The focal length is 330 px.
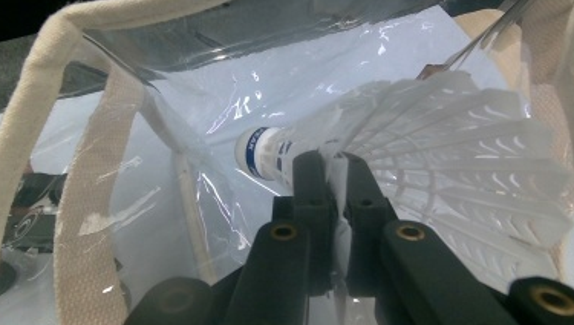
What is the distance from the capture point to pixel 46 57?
0.280 feet

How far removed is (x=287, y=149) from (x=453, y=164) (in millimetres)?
84

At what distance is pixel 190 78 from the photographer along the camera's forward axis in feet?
1.09

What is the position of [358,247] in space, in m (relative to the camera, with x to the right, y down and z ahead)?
(0.017, 0.020, 0.078)

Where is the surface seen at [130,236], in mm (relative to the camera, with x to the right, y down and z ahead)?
(-117, 56, 254)

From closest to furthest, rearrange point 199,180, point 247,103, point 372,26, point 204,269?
point 204,269, point 199,180, point 247,103, point 372,26

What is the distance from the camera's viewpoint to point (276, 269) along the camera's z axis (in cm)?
6.1

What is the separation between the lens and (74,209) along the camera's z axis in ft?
0.42

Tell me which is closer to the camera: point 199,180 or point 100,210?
point 100,210

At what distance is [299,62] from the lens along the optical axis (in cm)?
34.2

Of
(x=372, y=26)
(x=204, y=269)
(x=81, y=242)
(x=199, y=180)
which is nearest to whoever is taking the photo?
(x=81, y=242)

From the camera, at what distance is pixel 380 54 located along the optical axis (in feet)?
1.14

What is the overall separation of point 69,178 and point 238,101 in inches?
8.13

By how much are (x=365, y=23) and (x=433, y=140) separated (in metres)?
0.25

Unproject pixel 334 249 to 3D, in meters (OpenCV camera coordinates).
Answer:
(0.012, 0.022, 0.084)

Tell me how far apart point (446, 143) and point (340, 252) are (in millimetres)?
111

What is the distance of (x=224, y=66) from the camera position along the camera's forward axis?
0.34 m

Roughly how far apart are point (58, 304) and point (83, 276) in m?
0.01

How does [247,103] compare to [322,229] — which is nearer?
[322,229]

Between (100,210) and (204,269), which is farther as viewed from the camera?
(204,269)

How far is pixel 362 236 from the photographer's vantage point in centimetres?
7.8

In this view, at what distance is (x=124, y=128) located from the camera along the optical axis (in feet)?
0.47

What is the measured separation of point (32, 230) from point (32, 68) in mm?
101
